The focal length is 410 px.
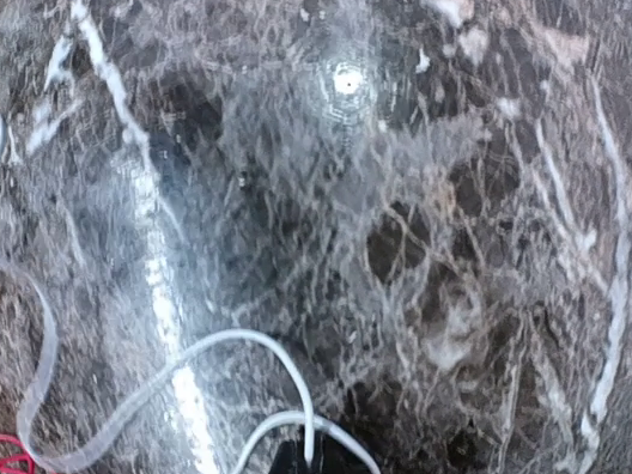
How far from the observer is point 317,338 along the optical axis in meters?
0.10

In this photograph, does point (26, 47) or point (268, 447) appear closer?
point (268, 447)

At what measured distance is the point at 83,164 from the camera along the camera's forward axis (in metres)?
0.11

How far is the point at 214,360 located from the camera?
3.95 inches

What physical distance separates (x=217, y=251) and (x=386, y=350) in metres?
0.05

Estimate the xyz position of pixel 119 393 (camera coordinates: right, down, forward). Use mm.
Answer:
(-57, 45, 104)

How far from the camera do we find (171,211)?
0.344 ft

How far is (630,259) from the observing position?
87 millimetres

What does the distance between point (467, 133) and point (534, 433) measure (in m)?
0.08

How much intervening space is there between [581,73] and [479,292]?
0.224 ft

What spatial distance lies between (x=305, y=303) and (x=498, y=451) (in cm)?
6.4

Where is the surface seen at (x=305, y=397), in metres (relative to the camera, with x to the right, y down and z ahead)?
(-0.002, 0.040, 0.096)

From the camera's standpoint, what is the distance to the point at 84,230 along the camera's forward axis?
0.357 ft

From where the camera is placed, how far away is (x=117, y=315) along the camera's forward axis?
105mm

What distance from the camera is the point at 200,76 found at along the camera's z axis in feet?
0.35

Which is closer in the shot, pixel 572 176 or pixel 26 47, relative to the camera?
pixel 572 176

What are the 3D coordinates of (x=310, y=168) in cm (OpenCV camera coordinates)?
(-0.1, -1.7, 10.0)

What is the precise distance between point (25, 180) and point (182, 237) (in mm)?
67

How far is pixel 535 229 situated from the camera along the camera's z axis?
0.300 ft

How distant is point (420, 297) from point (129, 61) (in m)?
0.11
